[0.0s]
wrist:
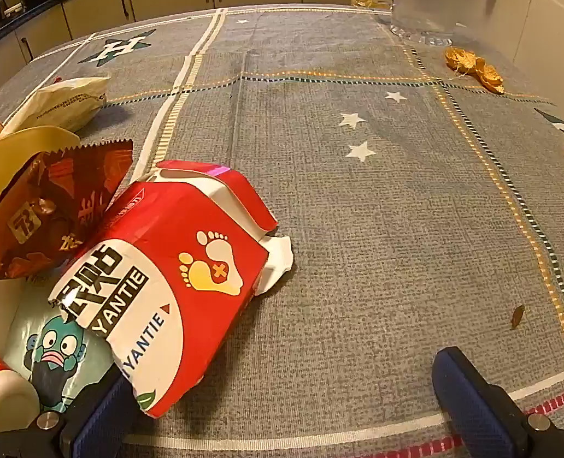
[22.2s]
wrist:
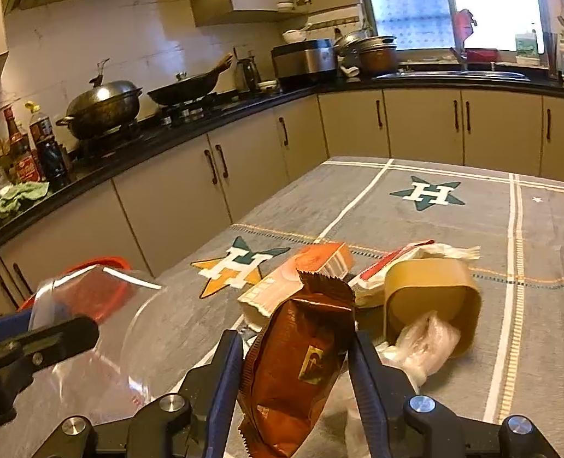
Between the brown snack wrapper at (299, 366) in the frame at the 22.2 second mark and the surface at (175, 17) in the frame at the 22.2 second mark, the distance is 187.9 cm.
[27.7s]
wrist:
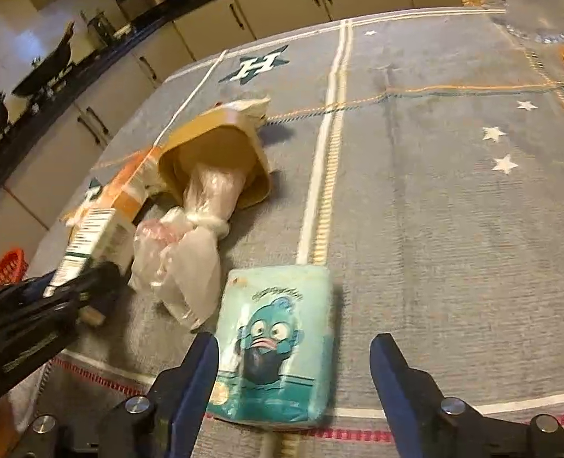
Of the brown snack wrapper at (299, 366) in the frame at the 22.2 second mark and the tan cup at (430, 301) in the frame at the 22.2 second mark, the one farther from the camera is the tan cup.
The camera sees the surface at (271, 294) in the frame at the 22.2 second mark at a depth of 26.0 cm.
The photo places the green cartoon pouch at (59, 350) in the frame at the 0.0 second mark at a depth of 9.1 cm.
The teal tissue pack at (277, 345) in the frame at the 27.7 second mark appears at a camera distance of 13.4 cm.
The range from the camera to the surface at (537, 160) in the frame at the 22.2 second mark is 109.7 cm.
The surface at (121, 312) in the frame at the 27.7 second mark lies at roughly 21.1 cm from the camera.
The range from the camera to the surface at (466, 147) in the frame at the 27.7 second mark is 19.2 cm.
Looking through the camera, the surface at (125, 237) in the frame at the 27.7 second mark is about 22.0 cm away.
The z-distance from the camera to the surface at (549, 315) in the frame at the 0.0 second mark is 11.2 cm.
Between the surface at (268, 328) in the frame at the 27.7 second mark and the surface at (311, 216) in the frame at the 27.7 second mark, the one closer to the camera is the surface at (268, 328) in the frame at the 27.7 second mark.
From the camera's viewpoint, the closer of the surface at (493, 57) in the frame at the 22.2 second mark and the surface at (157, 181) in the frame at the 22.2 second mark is the surface at (157, 181) in the frame at the 22.2 second mark.
